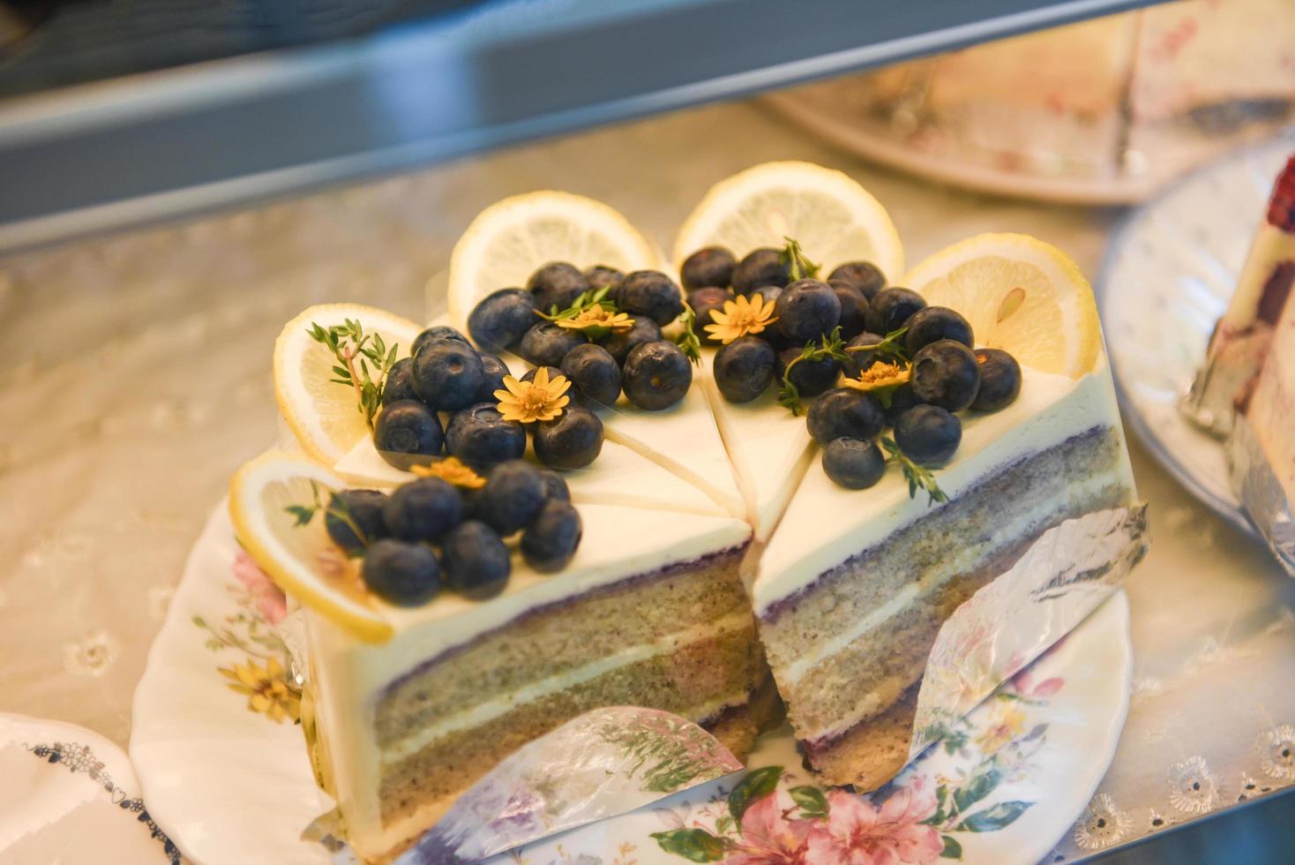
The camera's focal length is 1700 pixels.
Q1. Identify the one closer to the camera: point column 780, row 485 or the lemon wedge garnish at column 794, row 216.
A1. Point column 780, row 485

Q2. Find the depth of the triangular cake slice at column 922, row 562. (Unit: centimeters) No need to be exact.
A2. ~40 centimeters

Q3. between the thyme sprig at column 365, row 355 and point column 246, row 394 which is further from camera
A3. Point column 246, row 394

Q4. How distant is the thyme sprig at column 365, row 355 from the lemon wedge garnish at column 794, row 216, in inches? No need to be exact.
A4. ~5 inches

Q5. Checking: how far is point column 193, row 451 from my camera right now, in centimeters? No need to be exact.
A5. ~48 centimeters

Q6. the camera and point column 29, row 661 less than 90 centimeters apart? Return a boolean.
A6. True

